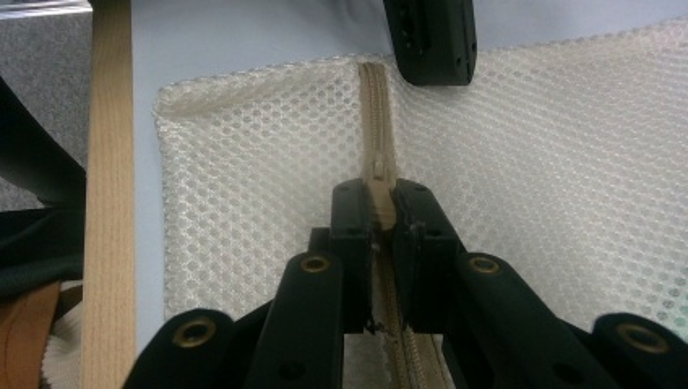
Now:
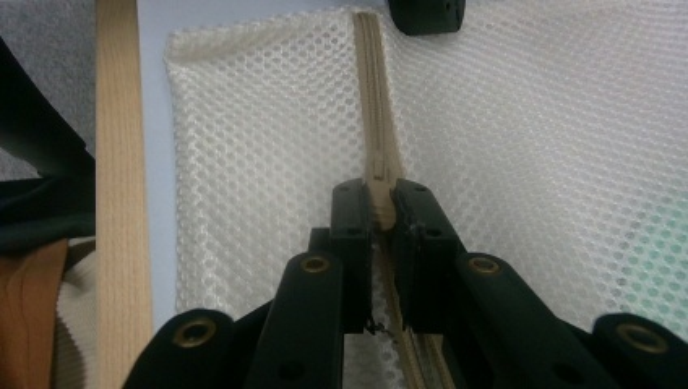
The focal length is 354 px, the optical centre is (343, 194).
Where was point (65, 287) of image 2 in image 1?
[53, 342]
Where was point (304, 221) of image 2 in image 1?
hidden
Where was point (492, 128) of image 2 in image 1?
[504, 190]
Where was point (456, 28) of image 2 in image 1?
[467, 81]
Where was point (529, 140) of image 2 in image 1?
[545, 203]
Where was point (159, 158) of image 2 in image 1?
[149, 222]
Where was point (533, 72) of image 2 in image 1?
[548, 126]
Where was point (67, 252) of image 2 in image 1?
[58, 297]
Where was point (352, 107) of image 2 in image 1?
[355, 168]
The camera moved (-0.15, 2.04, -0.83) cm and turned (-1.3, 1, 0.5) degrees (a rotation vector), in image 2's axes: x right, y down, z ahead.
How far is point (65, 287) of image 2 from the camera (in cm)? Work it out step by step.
Match in image 1: (53, 342)
Lens distortion: small
Without the rotation = (53, 342) rotated by (1.3, -1, -0.5) degrees = (47, 337)
Shift in y = 337 - 287 = 50 px
Pixels from centre = 337 - 194 = 143 px
Depth = (focal length * move down - pixels from centre * move ahead) / shift = (354 * 2.04 - 143 * (-0.83)) / 50 = (722.16 - (-118.69)) / 50 = 840.85 / 50 = 16.8 cm
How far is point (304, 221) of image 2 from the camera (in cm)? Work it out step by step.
Match in image 1: hidden, so can't triangulate
Estimated depth: about 12.1 cm
